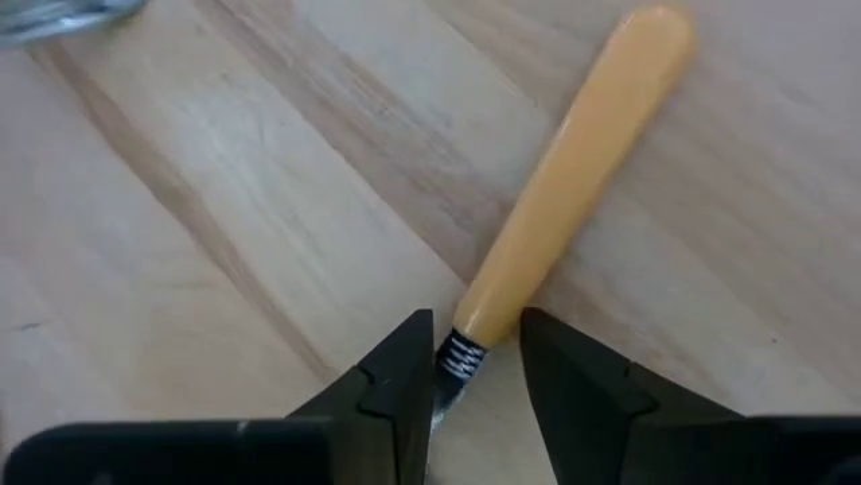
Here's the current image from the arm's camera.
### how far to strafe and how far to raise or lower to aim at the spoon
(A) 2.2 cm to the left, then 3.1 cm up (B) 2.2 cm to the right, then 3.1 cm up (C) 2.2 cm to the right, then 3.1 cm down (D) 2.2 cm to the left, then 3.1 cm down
(B) 2.2 cm to the right, then 3.1 cm up

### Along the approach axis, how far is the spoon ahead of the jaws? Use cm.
0.6 cm

